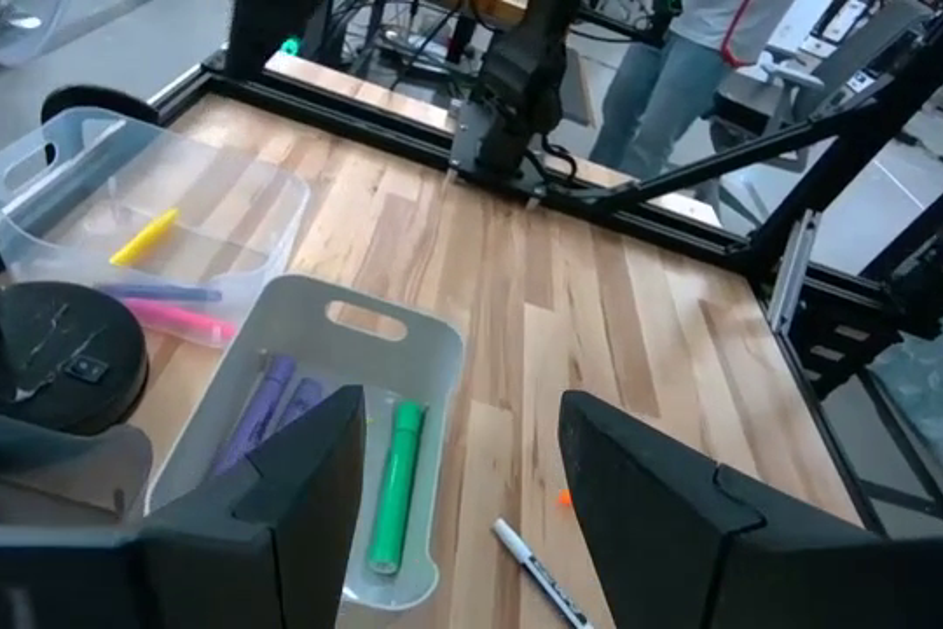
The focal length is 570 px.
Query: If the arm is centered on the yellow marker at pixel (158, 228) and needs to be centered on the green marker at pixel (390, 526), does it move right or left in the camera view?
[A] left [B] right
Result: [B] right
Query: To correct an aim that landed on the purple marker at pixel (262, 404) when the white Expo marker at pixel (526, 558) was the target, which way in the image should it move, right or left?
[A] left [B] right
Result: [B] right
Query: Which of the gripper's sides, right or left, faces away from the white Expo marker at pixel (526, 558) from the wrist camera's view?
[A] left [B] right
Result: [A] left
Query: If the image were displayed upside down on a monitor, which of the green marker at pixel (390, 526) or the yellow marker at pixel (158, 228) would a viewer see further down the screen?
[A] the green marker [B] the yellow marker
Result: [B] the yellow marker
Query: If the purple marker at pixel (262, 404) were slid straight up to the top edge of the photo, would it still be in the right half?
[A] no [B] yes
Result: [A] no
Query: Fill the blank with right or left so the sentence is incorrect for the camera view: 'The gripper is not to the ___ of the yellow marker at pixel (158, 228).'
[A] left [B] right
Result: [B] right
